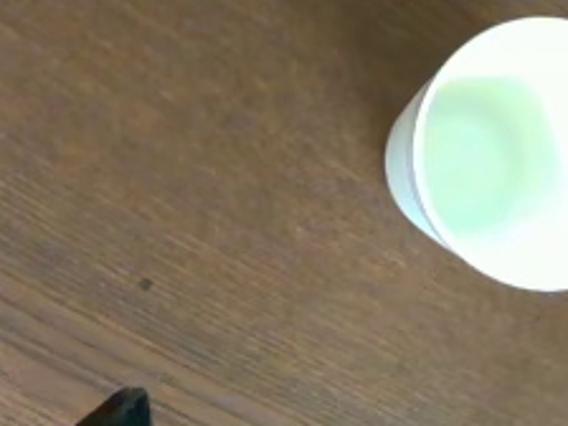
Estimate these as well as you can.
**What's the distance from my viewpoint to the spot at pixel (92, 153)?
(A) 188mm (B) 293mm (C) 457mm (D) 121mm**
(B) 293mm

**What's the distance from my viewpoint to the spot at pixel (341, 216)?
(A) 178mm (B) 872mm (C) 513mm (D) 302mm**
(D) 302mm

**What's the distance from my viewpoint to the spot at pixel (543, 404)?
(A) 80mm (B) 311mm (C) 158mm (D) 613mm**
(B) 311mm

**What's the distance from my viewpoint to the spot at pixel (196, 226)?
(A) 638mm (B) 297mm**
(B) 297mm

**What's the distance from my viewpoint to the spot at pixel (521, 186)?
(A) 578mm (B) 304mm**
(B) 304mm

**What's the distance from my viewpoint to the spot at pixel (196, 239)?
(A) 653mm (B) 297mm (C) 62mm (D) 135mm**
(B) 297mm

